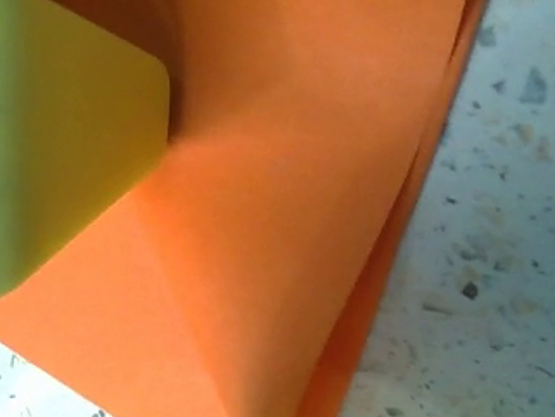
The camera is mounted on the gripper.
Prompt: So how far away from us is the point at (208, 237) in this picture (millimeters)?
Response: About 103 mm

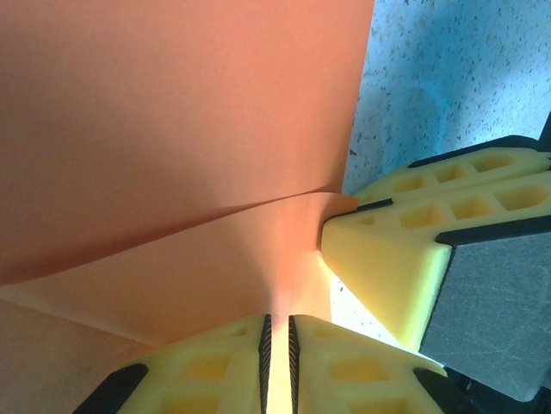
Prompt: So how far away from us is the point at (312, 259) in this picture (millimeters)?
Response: About 109 mm

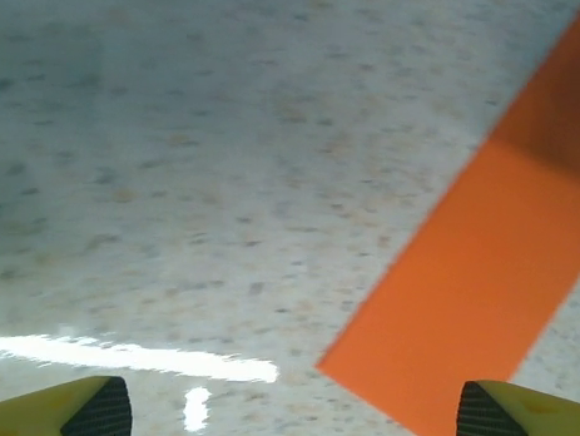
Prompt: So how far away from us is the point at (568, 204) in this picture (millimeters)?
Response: About 206 mm

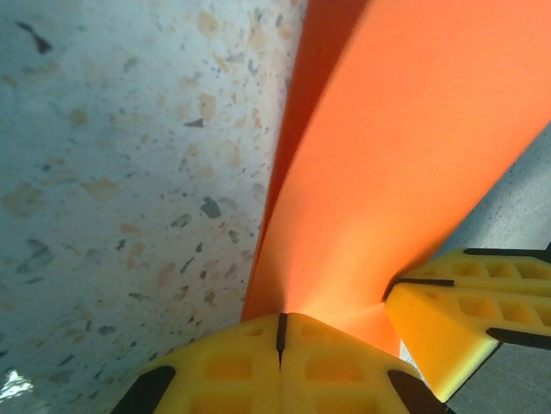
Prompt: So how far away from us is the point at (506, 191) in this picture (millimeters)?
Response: About 194 mm

